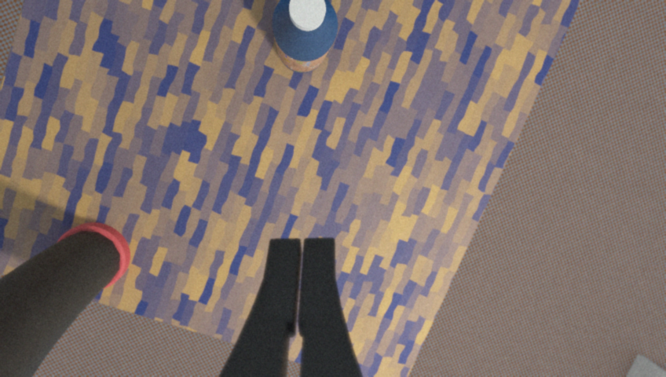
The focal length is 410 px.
- Exercise: find the lateral displacement from the fingertips to point 335,166. Measure in cm. Reply in plain English.
- The left-right offset of point 335,166 with respect to the end effector is 1.4 centimeters right.
- Would the gripper have to move left or right to meet point 334,37? Reply in plain English.
- To bring the tool in line with point 334,37, nudge it right.
- Tell me the along-axis distance from the gripper's tips to the bottle. Measure in cm. Reply in plain English.
- For the fingertips to be even with the bottle, the arm must advance 29.0 centimeters.
- How far must the jaws travel forward to reach the level of point 334,37? Measure in cm. Reply in plain English.
- The gripper's remaining advance to be level with point 334,37 is 32.0 centimeters.
- What is the projected distance from the fingertips to point 335,166 along the approach direction? Measure in cm. Reply in plain English.
- The along-axis distance from the fingertips to point 335,166 works out to 38.5 centimeters.
